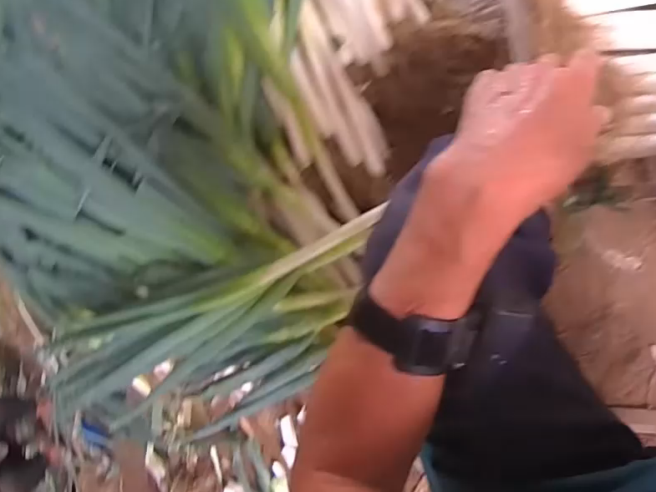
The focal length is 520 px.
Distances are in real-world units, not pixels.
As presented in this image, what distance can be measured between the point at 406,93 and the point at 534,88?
1.804 ft

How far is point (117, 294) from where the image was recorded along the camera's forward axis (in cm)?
91.6

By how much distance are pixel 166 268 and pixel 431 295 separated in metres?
0.698

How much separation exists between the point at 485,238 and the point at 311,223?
64.8 centimetres

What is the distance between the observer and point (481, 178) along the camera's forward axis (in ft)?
0.853

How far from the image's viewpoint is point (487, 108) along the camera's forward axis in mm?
288

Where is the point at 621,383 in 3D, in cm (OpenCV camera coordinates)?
(43.0, 22.0, 66.7)

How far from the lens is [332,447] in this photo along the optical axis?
0.295 meters

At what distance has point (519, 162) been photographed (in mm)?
261

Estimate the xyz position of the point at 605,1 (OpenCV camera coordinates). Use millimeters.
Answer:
(298, -279, 468)

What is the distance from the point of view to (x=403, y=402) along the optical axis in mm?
296

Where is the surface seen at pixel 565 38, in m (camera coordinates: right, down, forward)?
(0.238, -0.219, 0.461)

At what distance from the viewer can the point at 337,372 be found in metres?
0.301

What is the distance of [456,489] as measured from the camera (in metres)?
0.392

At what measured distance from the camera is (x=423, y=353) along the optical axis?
28.5 centimetres

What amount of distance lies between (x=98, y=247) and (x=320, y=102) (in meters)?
0.472
